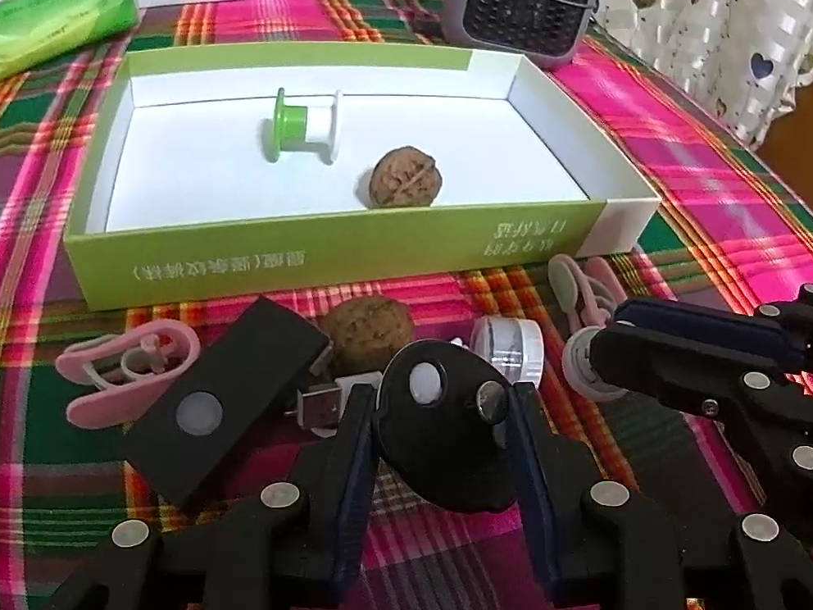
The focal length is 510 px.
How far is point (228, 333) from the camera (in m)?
0.135
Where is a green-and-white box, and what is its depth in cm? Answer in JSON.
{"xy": [180, 209], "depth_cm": 19.1}
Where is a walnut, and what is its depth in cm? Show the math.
Location: (403, 179)
Opposite edges: (371, 177), (440, 175)
Size in the image = √((440 - 371)² + (177 - 175)²) = 69 px
True size ≈ 2.9 cm
Distance from the camera = focal length · true size / size in the image = 510 · 2.9 / 69 = 21.4 cm
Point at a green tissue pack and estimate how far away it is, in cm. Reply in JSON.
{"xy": [71, 2], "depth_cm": 25.5}
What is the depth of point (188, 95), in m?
0.242
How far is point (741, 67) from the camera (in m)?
0.792
